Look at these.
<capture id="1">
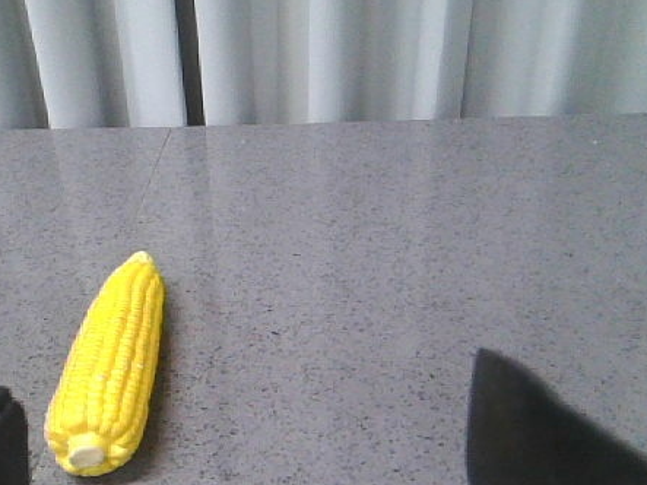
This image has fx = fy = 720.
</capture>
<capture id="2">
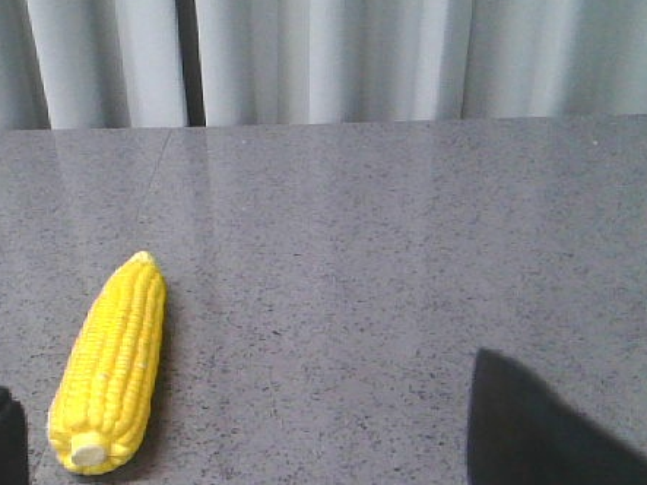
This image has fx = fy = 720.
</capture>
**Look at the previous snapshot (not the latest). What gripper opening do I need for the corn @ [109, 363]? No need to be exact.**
5 centimeters

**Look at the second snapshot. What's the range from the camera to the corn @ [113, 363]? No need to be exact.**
38 centimeters

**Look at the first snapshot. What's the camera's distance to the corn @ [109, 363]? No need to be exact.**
37 centimeters

